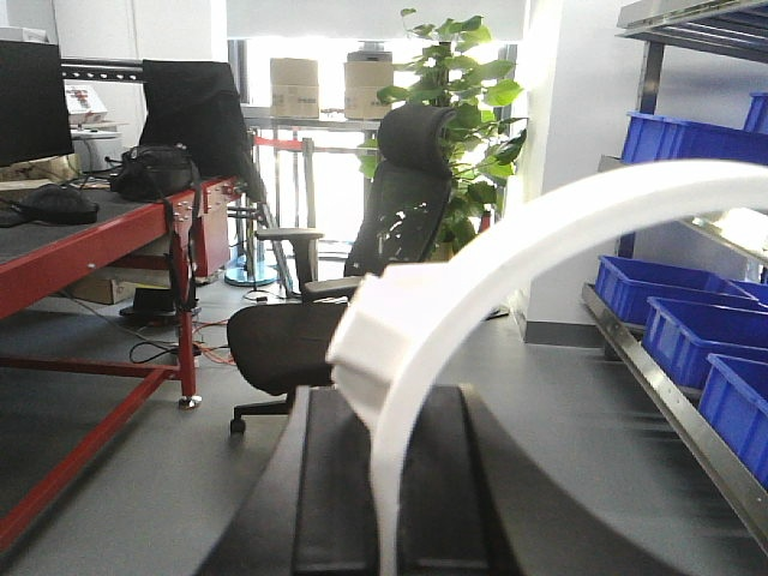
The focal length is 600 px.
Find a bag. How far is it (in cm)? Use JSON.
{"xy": [153, 173], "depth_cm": 190.3}
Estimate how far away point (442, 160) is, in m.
1.682
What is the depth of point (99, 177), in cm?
217.7
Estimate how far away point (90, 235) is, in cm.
154.5
